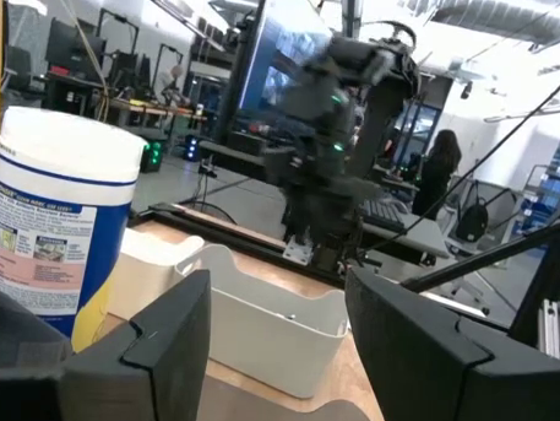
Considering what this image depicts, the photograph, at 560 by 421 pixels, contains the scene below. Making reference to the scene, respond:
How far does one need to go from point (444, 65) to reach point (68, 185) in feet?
18.490

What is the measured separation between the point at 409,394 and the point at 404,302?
0.017m

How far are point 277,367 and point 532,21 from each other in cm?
513.9

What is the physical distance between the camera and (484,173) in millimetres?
5045

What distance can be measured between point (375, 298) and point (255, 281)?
444 millimetres

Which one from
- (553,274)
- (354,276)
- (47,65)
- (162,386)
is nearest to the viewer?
(162,386)

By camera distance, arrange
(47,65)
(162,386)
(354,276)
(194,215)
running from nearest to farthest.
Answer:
(162,386), (354,276), (194,215), (47,65)

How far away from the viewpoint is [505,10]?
4.323 meters

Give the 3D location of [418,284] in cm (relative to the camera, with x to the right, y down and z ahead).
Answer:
(27.7, 14.9, 83.3)

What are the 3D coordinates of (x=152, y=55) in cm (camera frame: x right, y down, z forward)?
(-161.8, -195.6, 487.3)

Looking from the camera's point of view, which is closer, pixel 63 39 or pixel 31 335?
pixel 31 335

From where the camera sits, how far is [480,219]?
4169mm

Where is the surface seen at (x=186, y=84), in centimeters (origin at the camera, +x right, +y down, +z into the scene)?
(-122.1, -164.4, 506.8)

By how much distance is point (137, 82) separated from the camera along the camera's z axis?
4402mm

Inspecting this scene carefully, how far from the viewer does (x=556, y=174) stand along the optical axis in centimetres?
485.7

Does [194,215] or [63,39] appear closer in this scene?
[194,215]

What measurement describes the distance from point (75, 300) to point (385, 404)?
29.2cm

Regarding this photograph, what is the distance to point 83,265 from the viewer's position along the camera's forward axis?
301mm

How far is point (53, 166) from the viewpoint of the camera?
0.869ft

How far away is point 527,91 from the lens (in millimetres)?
5068

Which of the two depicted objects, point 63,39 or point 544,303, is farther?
point 63,39

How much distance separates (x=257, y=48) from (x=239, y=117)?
16.8 centimetres

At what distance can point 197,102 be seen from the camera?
512.9cm
